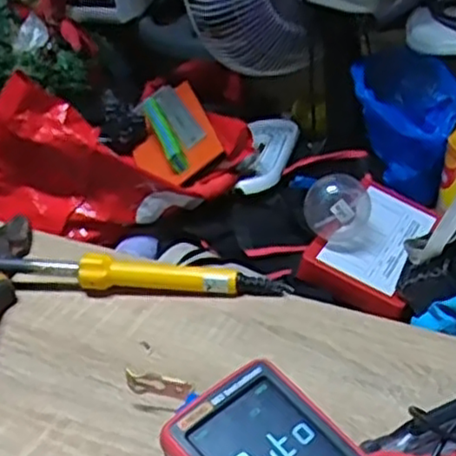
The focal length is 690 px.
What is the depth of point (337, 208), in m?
0.966
